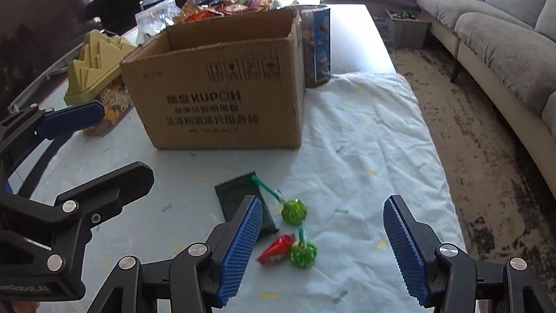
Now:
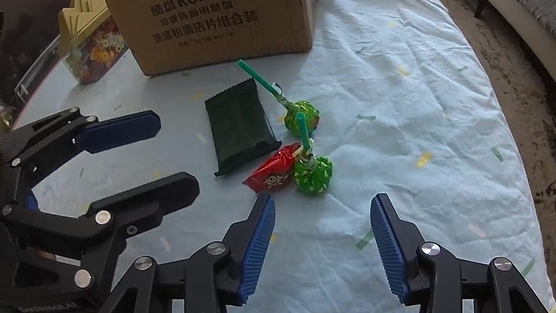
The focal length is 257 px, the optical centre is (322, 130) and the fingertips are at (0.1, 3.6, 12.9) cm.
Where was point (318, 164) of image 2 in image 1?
[307, 248]
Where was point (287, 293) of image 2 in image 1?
out of view
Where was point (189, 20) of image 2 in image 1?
[200, 113]
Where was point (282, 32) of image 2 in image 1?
[277, 133]
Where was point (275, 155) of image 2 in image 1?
[277, 241]
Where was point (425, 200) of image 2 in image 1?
[381, 272]
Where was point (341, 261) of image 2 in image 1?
[322, 311]
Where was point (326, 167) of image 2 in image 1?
[312, 250]
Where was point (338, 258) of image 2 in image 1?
[320, 309]
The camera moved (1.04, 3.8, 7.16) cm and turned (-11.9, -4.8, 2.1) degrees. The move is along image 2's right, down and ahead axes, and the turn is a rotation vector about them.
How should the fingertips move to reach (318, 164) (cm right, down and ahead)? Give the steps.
Match in image 1: (307, 248)
Lens distortion: too large to triangulate
Depth ≈ 15.1 cm
Right of the camera = (x - centre x) × depth / focal length = (318 - 322) × 15.1 / 257 = -0.2 cm
Down from the camera = (y - centre y) × depth / focal length = (164 - 130) × 15.1 / 257 = 2.0 cm
From the fingertips = (right, down, depth) - fingertips = (-0.2, 2.0, 15.1) - (0.1, 3.6, 12.9) = (-0.3, -1.6, 2.2) cm
Would closing now pinch that exact spot? no
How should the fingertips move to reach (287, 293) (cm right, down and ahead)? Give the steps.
Match in image 1: out of view, so can't triangulate
Depth ≈ 12.2 cm
Right of the camera ≈ -2.0 cm
Down from the camera ≈ 9.1 cm
From the fingertips = (right, down, depth) - fingertips = (-2.0, 9.1, 12.2) - (0.1, 3.6, 12.9) = (-2.1, 5.5, -0.7) cm
Would closing now pinch that exact spot? no
